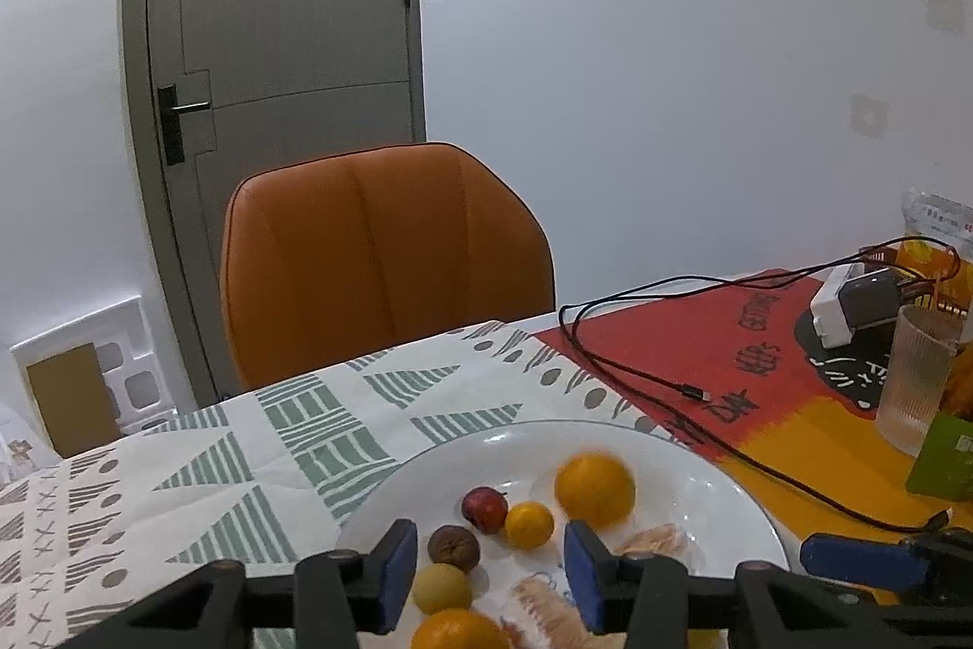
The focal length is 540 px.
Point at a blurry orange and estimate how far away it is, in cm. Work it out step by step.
Position in the image: (595, 488)
Edge pixels: (554, 495), (635, 487)
Apparent size = sqrt((635 - 554)^2 + (495 - 487)^2) = 81 px
Actual size ≈ 4.2 cm
Distance = focal length * actual size / apparent size = 540 * 4.2 / 81 = 28.0 cm
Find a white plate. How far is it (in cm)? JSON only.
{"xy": [730, 493], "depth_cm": 25.0}
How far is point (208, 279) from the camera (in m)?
1.37
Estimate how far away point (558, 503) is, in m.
0.28
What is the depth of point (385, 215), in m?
0.69
